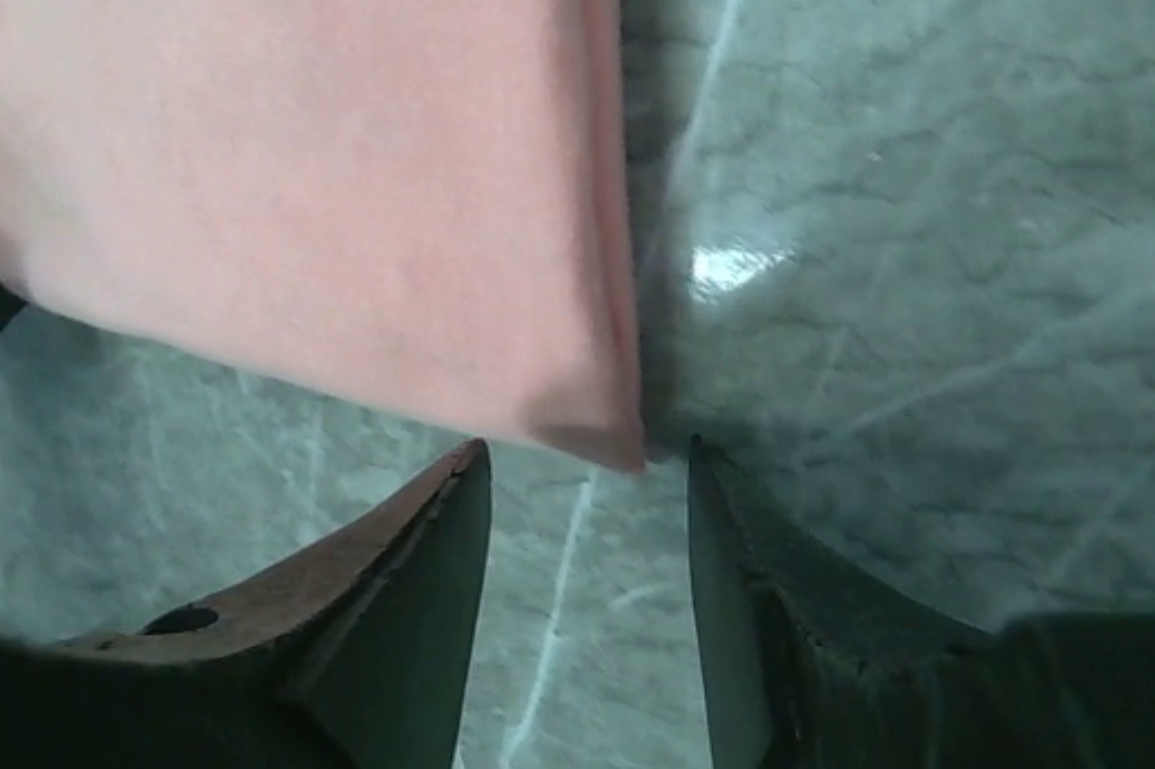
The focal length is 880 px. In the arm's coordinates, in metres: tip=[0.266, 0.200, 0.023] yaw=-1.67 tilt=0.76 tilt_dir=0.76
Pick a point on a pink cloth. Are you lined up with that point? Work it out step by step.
Pink cloth: pixel (270, 88)
Spot straight below the gripper: (595, 459)
Error right in the image ≈ -0.067 m
Error up in the image ≈ 0.058 m
Image right, in the arm's axes = (cos(yaw), sin(yaw)) = (cos(-1.67), sin(-1.67)) = (-0.099, -0.995)
Image up, in the arm's axes = (-sin(yaw), cos(yaw)) = (0.995, -0.099)
Move = error right × image right + error up × image up = -0.067 × (-0.099, -0.995) + 0.058 × (0.995, -0.099) = (0.064, 0.061) m
New position = tip + move = (0.266, 0.200) + (0.064, 0.061) = (0.330, 0.261) m
Length of the move = √(0.064² + 0.061²) = 0.088 m
Lined up (within 0.02 m)? 0.088 ≥ 0.02, so no
